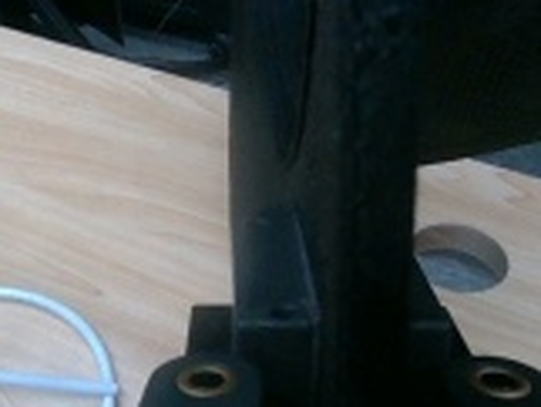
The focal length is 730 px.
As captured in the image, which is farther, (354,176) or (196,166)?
(196,166)

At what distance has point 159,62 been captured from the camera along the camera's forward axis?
1662mm

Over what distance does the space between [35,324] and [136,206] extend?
3.61 inches

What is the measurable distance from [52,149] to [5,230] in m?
0.075

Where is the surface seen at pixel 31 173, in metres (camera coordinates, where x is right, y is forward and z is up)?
(-0.136, 0.412, 0.017)

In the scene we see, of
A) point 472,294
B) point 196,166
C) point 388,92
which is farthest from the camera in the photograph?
point 196,166

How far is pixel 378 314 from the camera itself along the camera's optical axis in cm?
6.2

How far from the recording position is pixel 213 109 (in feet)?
1.539

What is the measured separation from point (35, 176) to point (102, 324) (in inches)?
4.91

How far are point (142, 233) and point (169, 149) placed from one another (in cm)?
7.6

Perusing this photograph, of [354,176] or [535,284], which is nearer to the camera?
[354,176]

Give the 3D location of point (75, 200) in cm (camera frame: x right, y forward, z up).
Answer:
(-10.7, 39.5, 0.2)

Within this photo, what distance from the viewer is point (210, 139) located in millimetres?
445

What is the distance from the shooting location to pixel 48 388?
0.970 ft

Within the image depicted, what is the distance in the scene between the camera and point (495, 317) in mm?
336

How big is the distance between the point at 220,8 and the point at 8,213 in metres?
1.308

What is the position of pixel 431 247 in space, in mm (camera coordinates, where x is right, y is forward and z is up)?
(83, 384, -23)

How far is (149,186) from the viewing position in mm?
405

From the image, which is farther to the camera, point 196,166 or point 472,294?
point 196,166

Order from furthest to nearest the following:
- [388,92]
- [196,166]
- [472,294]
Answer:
[196,166]
[472,294]
[388,92]

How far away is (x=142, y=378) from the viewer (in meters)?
0.302

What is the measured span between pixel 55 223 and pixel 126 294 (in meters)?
0.068

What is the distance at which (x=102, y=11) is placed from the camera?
5.303 ft
